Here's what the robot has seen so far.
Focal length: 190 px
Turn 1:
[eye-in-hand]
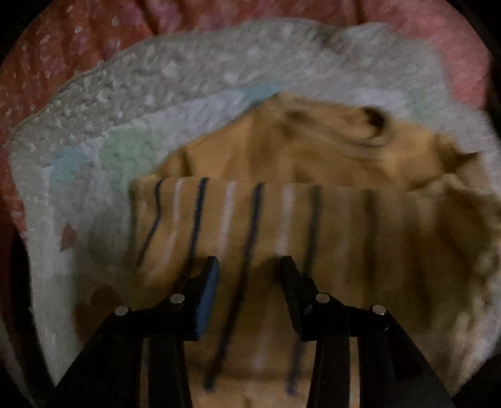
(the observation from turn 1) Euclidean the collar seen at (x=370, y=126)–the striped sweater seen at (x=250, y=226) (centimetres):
17.8
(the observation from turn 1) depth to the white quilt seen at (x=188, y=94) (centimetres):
16.9
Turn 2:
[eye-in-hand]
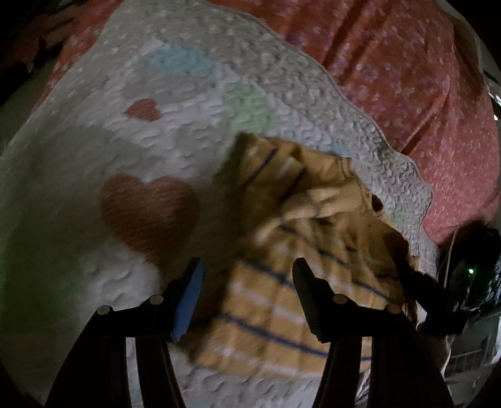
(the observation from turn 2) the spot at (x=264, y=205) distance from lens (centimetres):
17.3
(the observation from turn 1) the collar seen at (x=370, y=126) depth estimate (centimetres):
17.3
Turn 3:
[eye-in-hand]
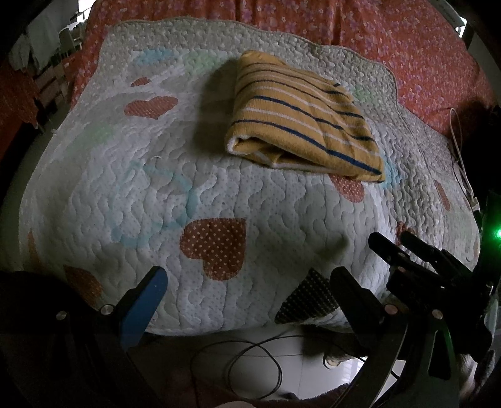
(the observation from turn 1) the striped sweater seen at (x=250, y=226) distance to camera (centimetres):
13.0
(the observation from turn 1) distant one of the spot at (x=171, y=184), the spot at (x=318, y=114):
spot at (x=318, y=114)
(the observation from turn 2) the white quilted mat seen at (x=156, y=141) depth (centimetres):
17.6
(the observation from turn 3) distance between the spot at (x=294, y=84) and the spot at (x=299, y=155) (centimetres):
10.9
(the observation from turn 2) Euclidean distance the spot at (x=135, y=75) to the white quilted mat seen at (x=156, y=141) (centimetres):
12.4
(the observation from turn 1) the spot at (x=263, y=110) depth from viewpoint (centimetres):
17.5
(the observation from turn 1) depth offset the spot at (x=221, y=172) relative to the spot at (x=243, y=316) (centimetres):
5.7
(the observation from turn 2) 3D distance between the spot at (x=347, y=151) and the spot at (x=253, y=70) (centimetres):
21.3
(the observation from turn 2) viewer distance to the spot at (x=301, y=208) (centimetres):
17.5
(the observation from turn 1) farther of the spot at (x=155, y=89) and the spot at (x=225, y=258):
spot at (x=155, y=89)
